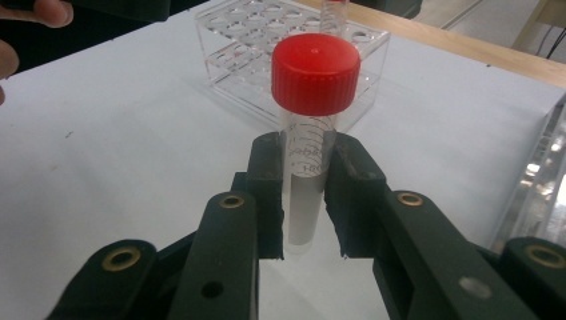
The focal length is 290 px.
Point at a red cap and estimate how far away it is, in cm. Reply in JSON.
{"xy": [315, 64], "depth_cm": 6.0}
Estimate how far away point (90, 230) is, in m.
0.203
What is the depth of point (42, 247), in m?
0.195
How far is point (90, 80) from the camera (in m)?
0.326
